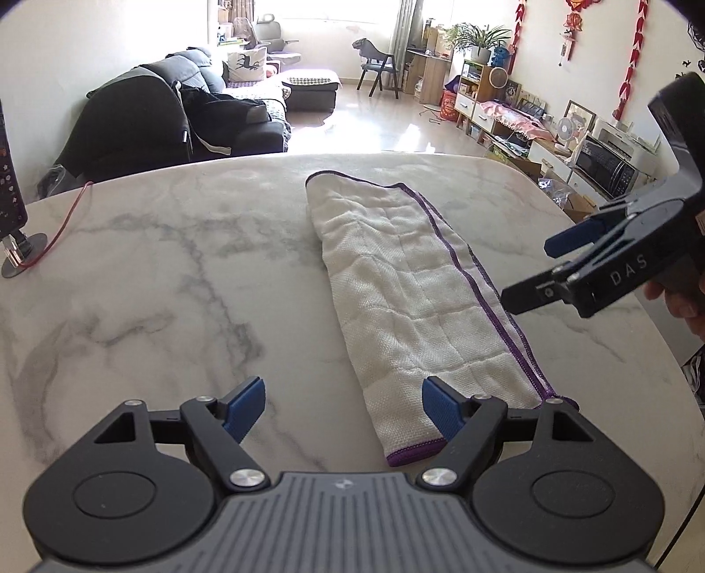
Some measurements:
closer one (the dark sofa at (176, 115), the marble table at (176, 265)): the marble table
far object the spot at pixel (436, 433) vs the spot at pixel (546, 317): the spot at pixel (546, 317)
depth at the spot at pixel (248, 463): 63 mm
